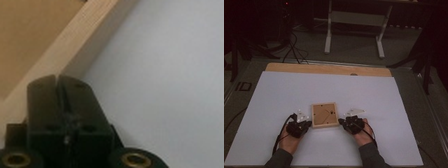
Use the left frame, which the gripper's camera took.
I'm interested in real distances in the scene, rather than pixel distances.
Q: how far between the spot at column 67, row 62 and the spot at column 8, row 31
A: 2.6 centimetres
Q: how far between the spot at column 156, row 40 and the spot at column 29, row 27
A: 6.5 centimetres
Q: how far between the spot at column 153, row 98 and the spot at column 175, row 110
A: 0.9 centimetres
Q: How far into the scene is the spot at column 153, row 98, counting from the camera?
A: 14.2 centimetres
Q: I'm trying to tell which is farther from the camera, the spot at column 8, row 31 or the spot at column 175, row 110.
A: The spot at column 175, row 110
Q: What margin of depth does the spot at column 156, row 40 have over the spot at column 67, row 62?
A: 5.9 centimetres
Q: Report the depth value at the spot at column 29, row 27.
A: 11.0 centimetres
